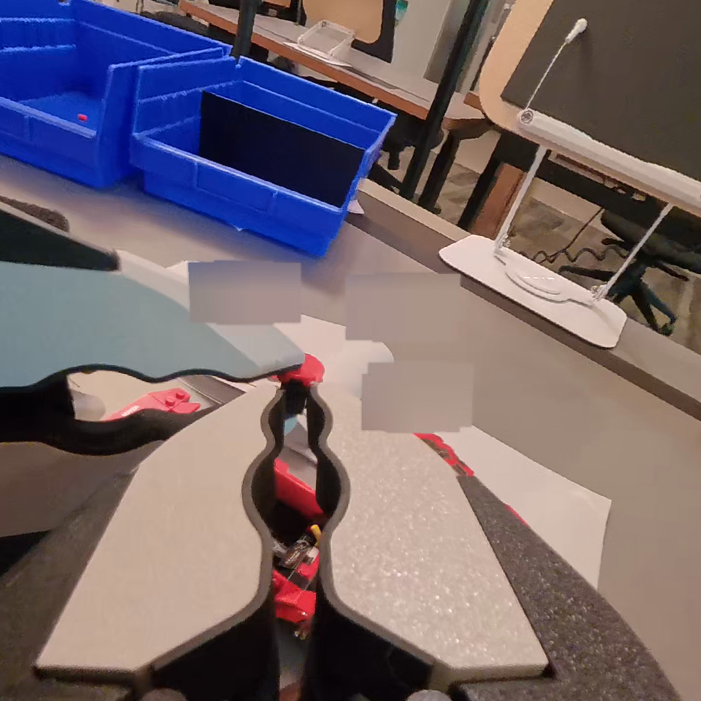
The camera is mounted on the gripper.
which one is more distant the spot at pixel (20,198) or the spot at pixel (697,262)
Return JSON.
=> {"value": "spot at pixel (697,262)"}
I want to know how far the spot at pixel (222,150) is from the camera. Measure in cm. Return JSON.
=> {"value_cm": 61.7}
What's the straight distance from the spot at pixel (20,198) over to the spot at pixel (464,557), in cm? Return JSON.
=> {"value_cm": 49.1}
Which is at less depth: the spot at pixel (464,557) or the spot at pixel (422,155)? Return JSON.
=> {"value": "spot at pixel (464,557)"}
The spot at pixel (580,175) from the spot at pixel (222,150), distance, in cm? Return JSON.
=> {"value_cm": 147.3}
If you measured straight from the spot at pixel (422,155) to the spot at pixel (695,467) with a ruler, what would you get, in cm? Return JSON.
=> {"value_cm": 145.5}
